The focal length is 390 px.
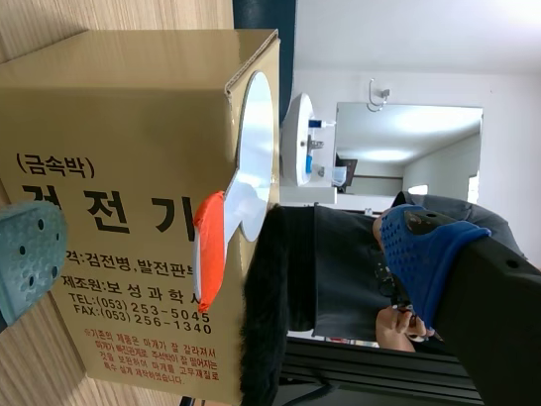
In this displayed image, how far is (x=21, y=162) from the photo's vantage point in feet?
0.482

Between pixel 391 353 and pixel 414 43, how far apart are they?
76.94 inches

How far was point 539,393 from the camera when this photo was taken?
0.210 ft

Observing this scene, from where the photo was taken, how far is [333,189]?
7.711ft

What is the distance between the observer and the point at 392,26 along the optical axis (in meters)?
2.069

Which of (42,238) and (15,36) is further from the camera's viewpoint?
(15,36)

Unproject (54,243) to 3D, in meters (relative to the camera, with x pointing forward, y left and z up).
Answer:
(0.102, 0.058, -0.011)

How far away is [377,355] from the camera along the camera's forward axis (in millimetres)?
800

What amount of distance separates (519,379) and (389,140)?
2.929 meters

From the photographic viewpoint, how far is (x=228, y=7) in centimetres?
47.3

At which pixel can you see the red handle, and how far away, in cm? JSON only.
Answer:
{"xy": [208, 250], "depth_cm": 10.1}

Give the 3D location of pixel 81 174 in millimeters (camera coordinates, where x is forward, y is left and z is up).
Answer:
(144, 71, 11)

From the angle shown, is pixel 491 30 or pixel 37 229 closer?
pixel 37 229

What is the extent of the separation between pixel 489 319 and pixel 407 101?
2759mm

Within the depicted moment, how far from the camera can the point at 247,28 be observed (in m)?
0.542

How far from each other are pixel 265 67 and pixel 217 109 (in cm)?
5.7

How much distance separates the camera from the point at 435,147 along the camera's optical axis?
281.4 cm

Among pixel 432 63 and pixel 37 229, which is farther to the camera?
pixel 432 63
